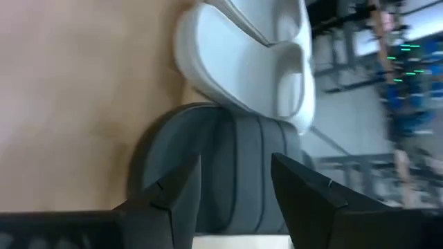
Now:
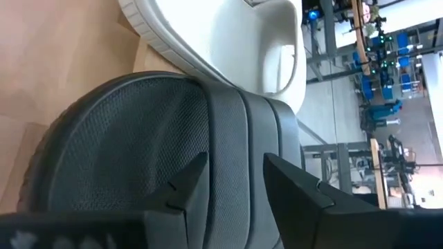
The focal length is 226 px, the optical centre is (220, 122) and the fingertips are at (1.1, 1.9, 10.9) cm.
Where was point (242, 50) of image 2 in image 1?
[260, 82]
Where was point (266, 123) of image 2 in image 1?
[275, 140]
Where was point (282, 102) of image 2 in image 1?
[289, 123]
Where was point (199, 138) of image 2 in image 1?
[227, 153]
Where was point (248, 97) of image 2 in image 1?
[262, 121]
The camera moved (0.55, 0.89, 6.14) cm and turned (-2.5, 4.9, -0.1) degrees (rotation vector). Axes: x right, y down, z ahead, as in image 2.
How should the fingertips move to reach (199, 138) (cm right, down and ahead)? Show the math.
Match in image 1: (227, 153)
Lens distortion: small
Without the rotation = (227, 153) rotated by (2.5, -4.9, 0.1) degrees = (208, 143)
Disparity in x = 208 − 199 = 9 px, too small to triangulate
Depth ≈ 11.1 cm
Right of the camera = (x − centre x) × depth / focal length = (199 − 220) × 11.1 / 226 = -1.0 cm
Down from the camera = (y − centre y) × depth / focal length = (138 − 122) × 11.1 / 226 = 0.8 cm
From the fingertips = (right, down, depth) − fingertips = (-1.0, 0.8, 11.1) − (1.1, 1.9, 10.9) = (-2.1, -1.1, 0.2) cm
Would the fingertips close on that exact spot? maybe
